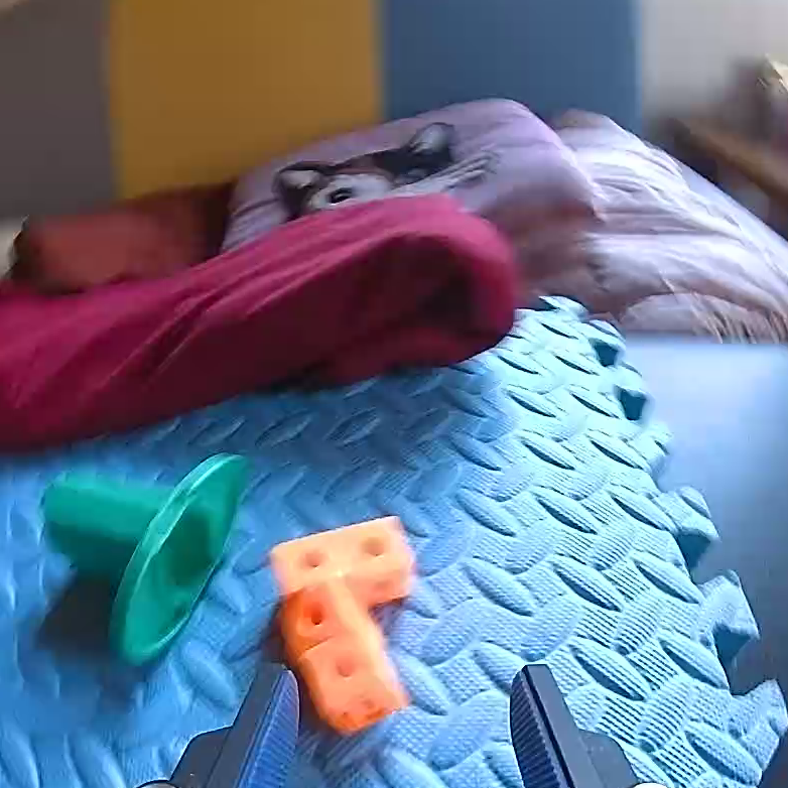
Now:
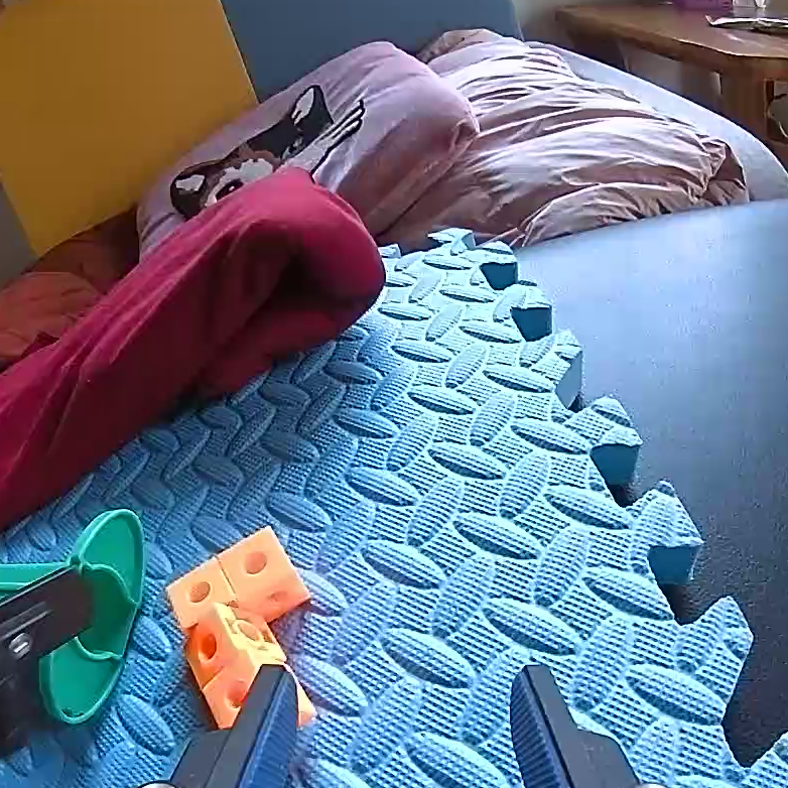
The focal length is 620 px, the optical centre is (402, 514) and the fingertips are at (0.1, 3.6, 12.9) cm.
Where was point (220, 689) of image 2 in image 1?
[322, 660]
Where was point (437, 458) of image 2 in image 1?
[540, 501]
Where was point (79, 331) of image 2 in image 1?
[202, 277]
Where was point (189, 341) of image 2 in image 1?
[331, 322]
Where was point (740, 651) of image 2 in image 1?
[778, 728]
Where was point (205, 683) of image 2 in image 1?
[303, 650]
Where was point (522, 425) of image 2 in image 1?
[617, 492]
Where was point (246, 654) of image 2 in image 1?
[354, 632]
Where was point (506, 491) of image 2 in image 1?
[599, 546]
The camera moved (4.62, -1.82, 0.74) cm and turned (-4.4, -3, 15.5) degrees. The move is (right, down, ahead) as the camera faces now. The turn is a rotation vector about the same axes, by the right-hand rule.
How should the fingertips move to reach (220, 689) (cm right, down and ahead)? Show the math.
In image 1: (322, 660)
Lens distortion: small
With the camera's turn undone = (322, 660) rotated by (4.4, 3, -15.5) degrees = (390, 622)
Disparity in x = 390 − 220 = 170 px
Pixels from centre = 390 − 402 = -12 px
Depth = (focal length × move right − pixels from centre × move ahead) ÷ disparity = (620 × 4.62 − (-12) × 0.74) ÷ 170 = (2864.4 − (-8.88)) ÷ 170 = 2873.28 ÷ 170 = 16.9 cm
Right of the camera ≈ -5.3 cm
Down from the camera ≈ 5.1 cm
From the fingertips = (right, down, depth) − fingertips = (-5.3, 5.1, 16.9) − (0.1, 3.6, 12.9) = (-5.4, 1.5, 4.0) cm
Would closing now pinch that exact spot? no
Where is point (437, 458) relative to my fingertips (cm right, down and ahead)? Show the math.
In image 1: (540, 501)
Lens distortion: small
With the camera's turn undone = (540, 501) rotated by (4.4, 3, -15.5) degrees = (560, 412)
Disparity in x = 560 − 437 = 123 px
Pixels from centre = 560 − 402 = 158 px
Depth = (focal length × move right − pixels from centre × move ahead) ÷ disparity = (620 × 4.62 − 158 × 0.74) ÷ 123 = (2864.4 − 116.92) ÷ 123 = 2747.48 ÷ 123 = 22.3 cm
Right of the camera = (x − centre x) × depth ÷ focal length = (437 − 402) × 22.3 ÷ 620 = 1.3 cm
Down from the camera = (y − centre y) × depth ÷ focal length = (458 − 514) × 22.3 ÷ 620 = -2.0 cm
From the fingertips = (right, down, depth) − fingertips = (1.3, -2.0, 22.3) − (0.1, 3.6, 12.9) = (1.2, -5.6, 9.4) cm
Would closing now pinch that exact spot? no
